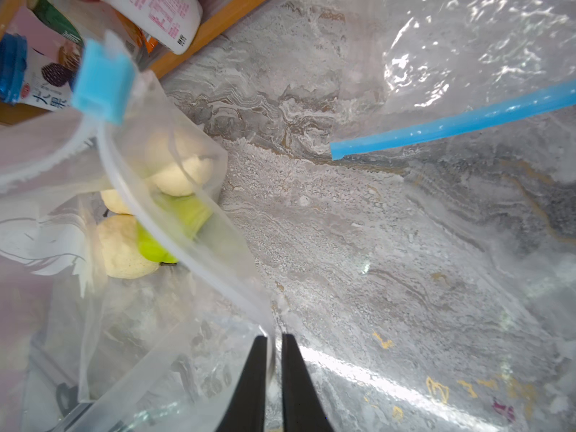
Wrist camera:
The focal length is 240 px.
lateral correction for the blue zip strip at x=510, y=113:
right: 6.2in
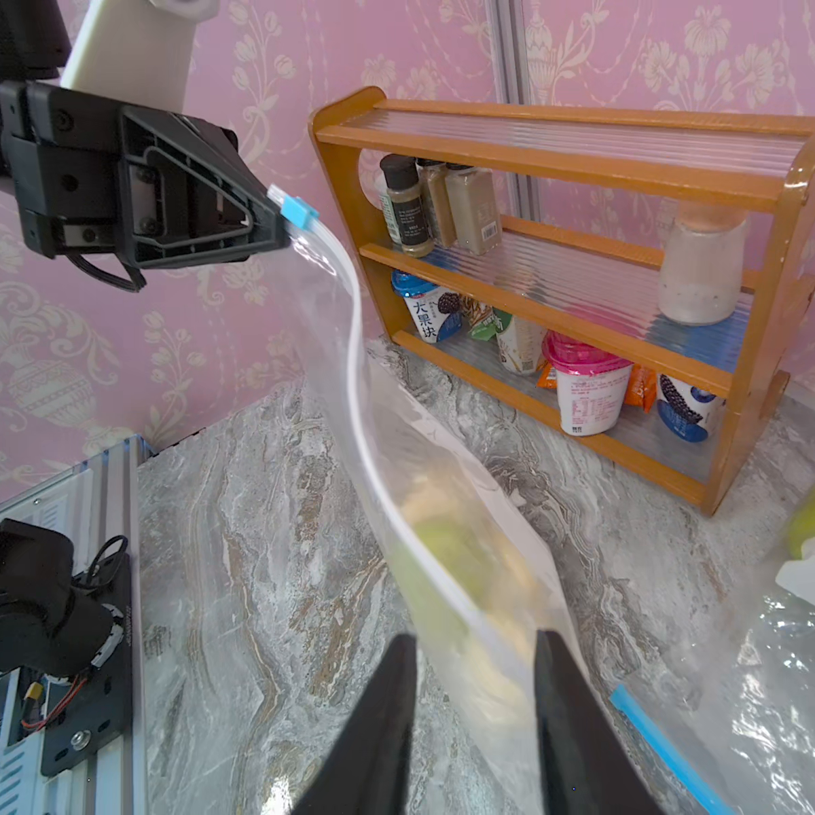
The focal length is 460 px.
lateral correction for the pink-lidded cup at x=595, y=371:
right: 4.4in
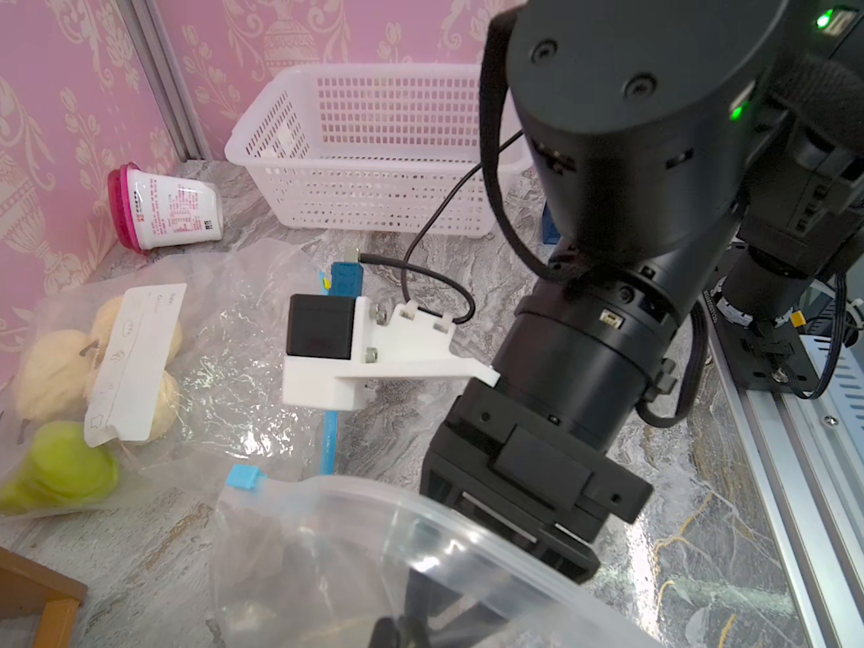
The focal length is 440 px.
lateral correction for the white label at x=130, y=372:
left: 7.9in
